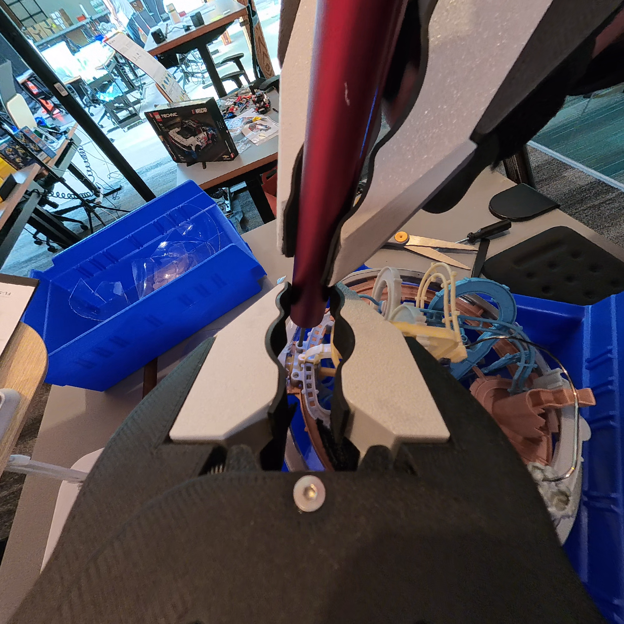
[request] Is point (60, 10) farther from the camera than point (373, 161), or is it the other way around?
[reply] point (60, 10)
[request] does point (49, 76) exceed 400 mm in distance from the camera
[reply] yep
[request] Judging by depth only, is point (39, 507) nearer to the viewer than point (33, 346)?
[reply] nope
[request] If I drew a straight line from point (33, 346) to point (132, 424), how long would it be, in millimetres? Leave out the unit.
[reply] 218
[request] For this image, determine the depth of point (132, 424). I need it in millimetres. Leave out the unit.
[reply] 65
